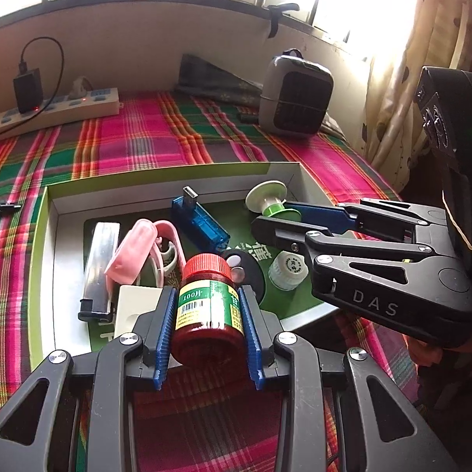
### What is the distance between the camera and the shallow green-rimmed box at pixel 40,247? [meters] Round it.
It's about 0.13 m away.

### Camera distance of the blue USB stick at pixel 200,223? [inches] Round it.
Roughly 7 in.

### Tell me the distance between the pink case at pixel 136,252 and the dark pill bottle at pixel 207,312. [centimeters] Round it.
It's about 7 cm.

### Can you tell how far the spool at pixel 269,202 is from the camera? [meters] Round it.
The spool at pixel 269,202 sits about 0.17 m away.

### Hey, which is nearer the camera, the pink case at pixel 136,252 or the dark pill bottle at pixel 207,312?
The dark pill bottle is nearer.

